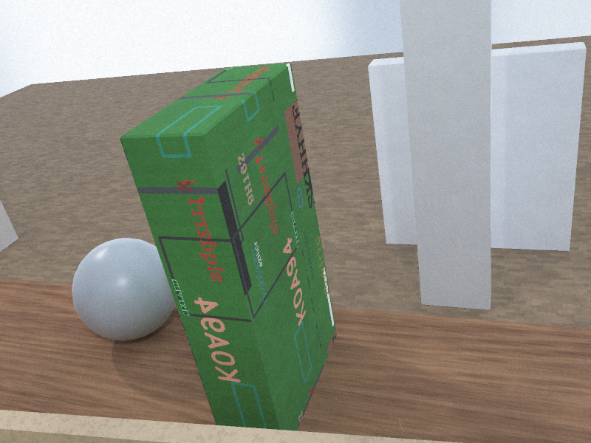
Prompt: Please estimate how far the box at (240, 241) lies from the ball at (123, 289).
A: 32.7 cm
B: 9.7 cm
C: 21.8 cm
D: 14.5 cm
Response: D

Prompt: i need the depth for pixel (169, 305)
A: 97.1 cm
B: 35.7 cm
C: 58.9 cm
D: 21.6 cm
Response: B

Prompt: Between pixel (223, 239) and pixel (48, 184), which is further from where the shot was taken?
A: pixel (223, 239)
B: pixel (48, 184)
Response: B

